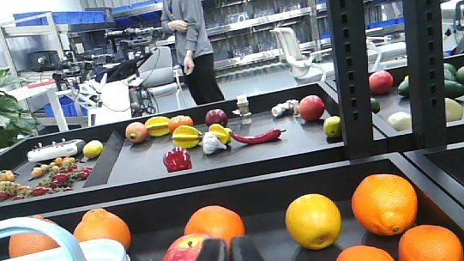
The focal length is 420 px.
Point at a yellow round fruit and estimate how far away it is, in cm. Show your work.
Pixel: (313, 215)
Opposite edges: (313, 193), (313, 249)
Span in pixels = 249 − 193 = 56 px
Physical span ≈ 8.5 cm
Distance from the camera = focal length × physical span ÷ span in pixels = 420 × 8.5 ÷ 56 = 63.8 cm
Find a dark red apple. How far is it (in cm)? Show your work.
Pixel: (215, 115)
Opposite edges: (205, 117), (227, 117)
Span in pixels = 227 − 205 = 22 px
Physical span ≈ 7.7 cm
Distance from the camera = focal length × physical span ÷ span in pixels = 420 × 7.7 ÷ 22 = 147.0 cm
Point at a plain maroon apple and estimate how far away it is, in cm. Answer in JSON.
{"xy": [181, 253], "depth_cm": 58.8}
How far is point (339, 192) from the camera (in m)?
0.807
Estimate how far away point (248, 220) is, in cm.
81.5
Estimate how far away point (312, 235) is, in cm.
63.9
